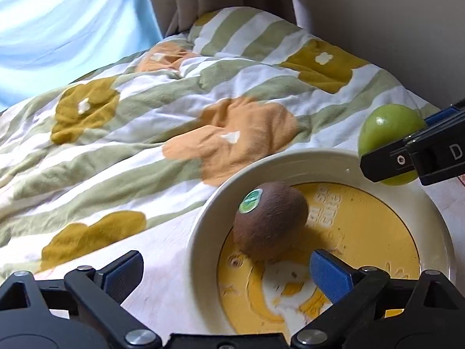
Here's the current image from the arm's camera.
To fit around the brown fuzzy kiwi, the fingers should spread five centimetres.
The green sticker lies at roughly twenty-one centimetres from the camera.
